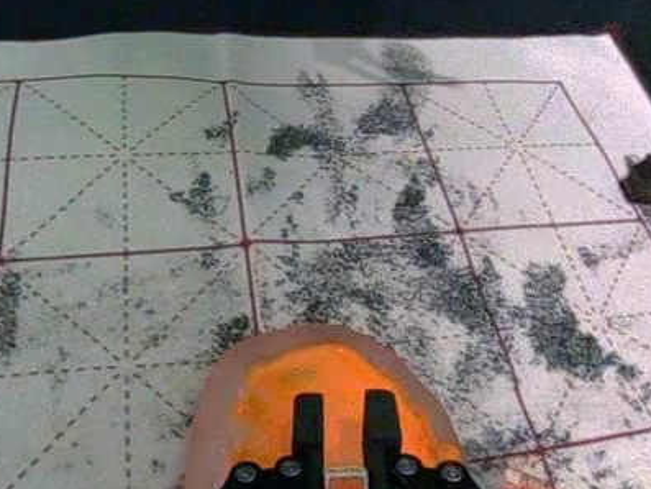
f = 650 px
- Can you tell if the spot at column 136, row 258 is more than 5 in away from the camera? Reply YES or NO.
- YES
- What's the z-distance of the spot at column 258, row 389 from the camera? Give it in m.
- about 0.225 m
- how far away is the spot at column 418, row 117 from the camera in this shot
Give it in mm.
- about 336 mm
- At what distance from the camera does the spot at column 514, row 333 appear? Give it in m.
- about 0.270 m
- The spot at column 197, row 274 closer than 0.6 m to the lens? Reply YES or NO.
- YES
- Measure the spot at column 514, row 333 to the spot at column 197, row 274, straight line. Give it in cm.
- about 13.2 cm
